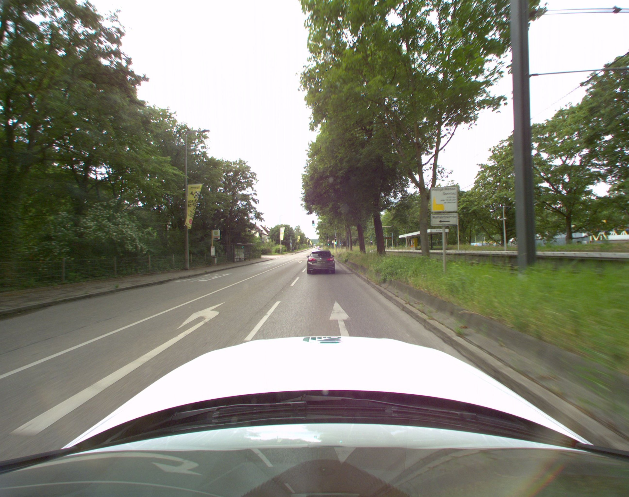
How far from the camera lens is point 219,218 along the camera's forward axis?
31916mm

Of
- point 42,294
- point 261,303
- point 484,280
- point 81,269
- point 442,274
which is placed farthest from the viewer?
point 81,269

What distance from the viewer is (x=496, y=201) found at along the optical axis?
87.5 feet

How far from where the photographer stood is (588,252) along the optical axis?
41.3 ft

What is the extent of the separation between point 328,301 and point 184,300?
177 inches

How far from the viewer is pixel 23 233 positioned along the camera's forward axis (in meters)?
9.46

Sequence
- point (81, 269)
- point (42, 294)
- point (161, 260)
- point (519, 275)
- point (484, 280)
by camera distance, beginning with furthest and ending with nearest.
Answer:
1. point (161, 260)
2. point (81, 269)
3. point (42, 294)
4. point (519, 275)
5. point (484, 280)

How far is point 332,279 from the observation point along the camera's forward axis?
11.6 m

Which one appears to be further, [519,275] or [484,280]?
[519,275]

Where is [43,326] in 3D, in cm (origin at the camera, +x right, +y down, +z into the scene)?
(-598, 169, 510)

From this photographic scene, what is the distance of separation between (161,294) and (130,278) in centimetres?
668

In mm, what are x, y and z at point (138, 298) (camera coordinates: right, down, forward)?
(-6235, 1769, 8157)

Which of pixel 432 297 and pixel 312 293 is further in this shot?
pixel 312 293

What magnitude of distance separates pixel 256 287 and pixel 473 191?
32816 mm

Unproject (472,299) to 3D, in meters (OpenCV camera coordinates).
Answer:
(2.69, 0.91, 4.12)

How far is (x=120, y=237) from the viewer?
44.3 ft

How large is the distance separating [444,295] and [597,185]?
27.2 metres

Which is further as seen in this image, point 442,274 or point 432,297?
point 442,274

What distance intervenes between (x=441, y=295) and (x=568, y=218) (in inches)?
976

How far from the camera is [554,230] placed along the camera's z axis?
24.5m

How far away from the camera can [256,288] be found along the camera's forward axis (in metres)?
9.35

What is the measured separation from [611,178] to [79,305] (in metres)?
31.1

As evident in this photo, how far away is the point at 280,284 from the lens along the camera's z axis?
33.8 feet
